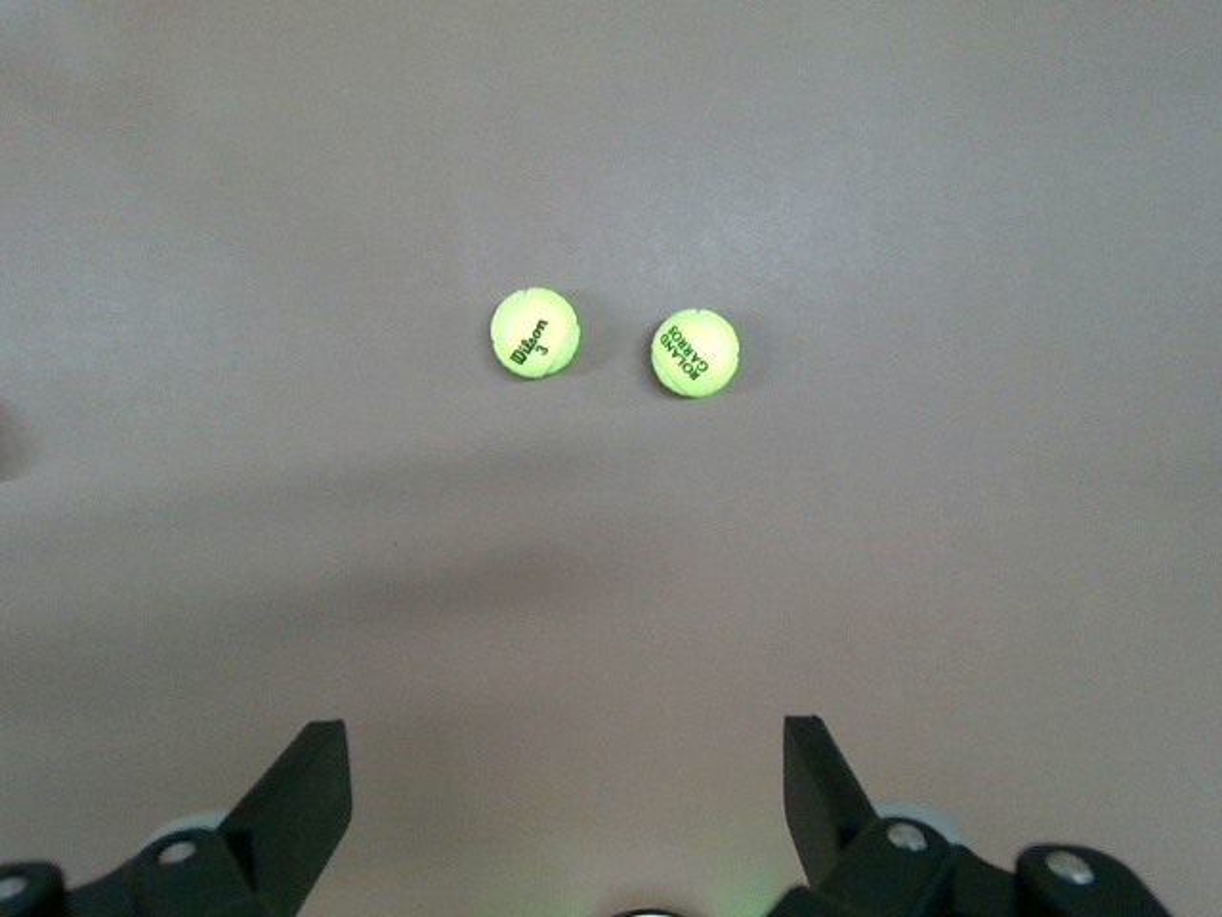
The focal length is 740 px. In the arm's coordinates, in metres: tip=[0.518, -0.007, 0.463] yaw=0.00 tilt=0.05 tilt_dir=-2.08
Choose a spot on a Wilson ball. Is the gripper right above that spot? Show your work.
Wilson ball: at (535, 331)
Going straight down, the gripper lands at: (609, 446)
Offset right in the picture ≈ -0.052 m
Offset up in the picture ≈ 0.095 m
Picture right, in the arm's axes = (cos(yaw), sin(yaw)) = (cos(0.00), sin(0.00)) = (1.000, 0.000)
Picture up, in the arm's axes = (-sin(yaw), cos(yaw)) = (0.000, 1.000)
Move = offset right × picture right + offset up × picture up = -0.052 × (1.000, 0.000) + 0.095 × (0.000, 1.000) = (-0.052, 0.095) m
Goal = tip + move = (0.518, -0.007) + (-0.052, 0.095) = (0.466, 0.088) m
Distance to move = √((-0.052)² + 0.095²) = 0.108 m
Lined up (within 0.02 m)? 0.108 ≥ 0.02, so no
